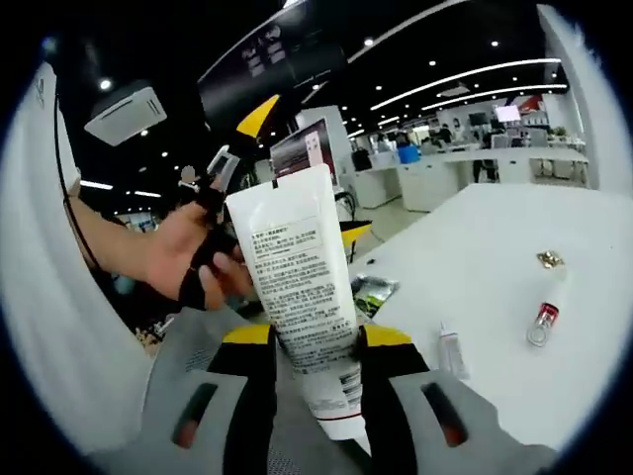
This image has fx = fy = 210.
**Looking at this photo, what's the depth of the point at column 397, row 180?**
378.6 cm

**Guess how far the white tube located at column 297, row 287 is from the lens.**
9.7 cm

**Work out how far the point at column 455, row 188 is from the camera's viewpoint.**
241.8 cm

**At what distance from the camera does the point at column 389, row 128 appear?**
497.9 cm

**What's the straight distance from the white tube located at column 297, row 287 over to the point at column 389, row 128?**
601.4 cm

